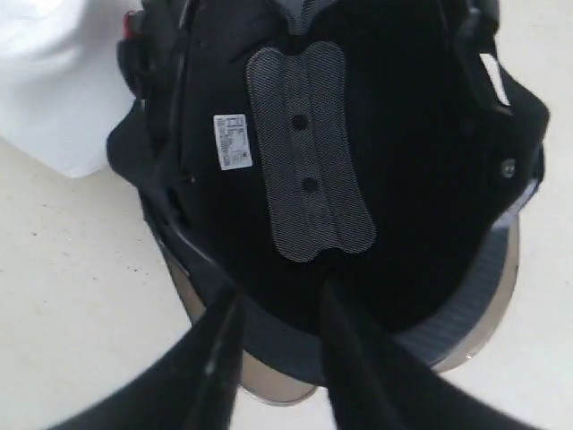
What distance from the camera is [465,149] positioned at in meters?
0.29

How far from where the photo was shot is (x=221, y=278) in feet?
0.79

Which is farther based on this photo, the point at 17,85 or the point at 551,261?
the point at 551,261

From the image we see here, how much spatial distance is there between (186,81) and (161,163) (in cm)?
7.2

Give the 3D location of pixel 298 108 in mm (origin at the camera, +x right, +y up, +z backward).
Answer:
(11, 70, -352)

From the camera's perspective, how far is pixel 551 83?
45.0 cm

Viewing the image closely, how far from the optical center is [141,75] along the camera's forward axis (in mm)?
235

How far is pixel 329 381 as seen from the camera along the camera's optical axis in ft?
0.35

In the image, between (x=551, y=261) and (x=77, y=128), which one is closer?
(x=77, y=128)

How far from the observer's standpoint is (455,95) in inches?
11.41

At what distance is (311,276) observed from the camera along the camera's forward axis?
319 mm

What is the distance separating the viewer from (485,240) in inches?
10.34

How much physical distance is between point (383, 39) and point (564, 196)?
255 millimetres

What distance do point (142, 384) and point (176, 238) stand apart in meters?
0.16

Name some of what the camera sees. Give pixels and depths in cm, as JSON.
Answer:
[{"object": "smoky visor", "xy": [282, 383], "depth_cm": 27.9}]

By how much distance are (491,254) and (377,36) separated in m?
0.17

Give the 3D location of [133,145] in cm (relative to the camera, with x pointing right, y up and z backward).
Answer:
(-7.6, 2.5, -22.1)
